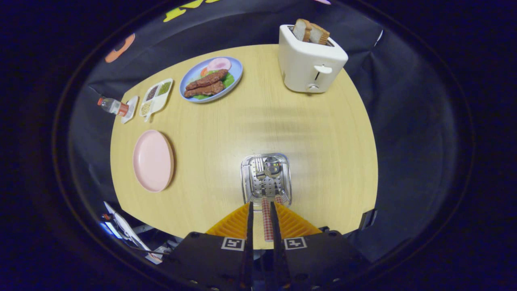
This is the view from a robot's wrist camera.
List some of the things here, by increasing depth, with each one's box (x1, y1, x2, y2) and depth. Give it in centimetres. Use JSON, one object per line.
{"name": "white toaster", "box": [278, 25, 348, 93], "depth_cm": 19.8}
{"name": "metal draining tray", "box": [241, 153, 292, 212], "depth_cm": 27.3}
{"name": "grilled meat", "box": [185, 69, 228, 91], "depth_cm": 28.8}
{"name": "grilled meat", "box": [184, 81, 225, 98], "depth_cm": 29.0}
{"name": "green lettuce leaf", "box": [192, 70, 235, 100], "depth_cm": 31.6}
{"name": "pink ham slice", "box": [207, 58, 231, 72], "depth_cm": 31.8}
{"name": "blue plate", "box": [179, 57, 243, 103], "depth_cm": 31.8}

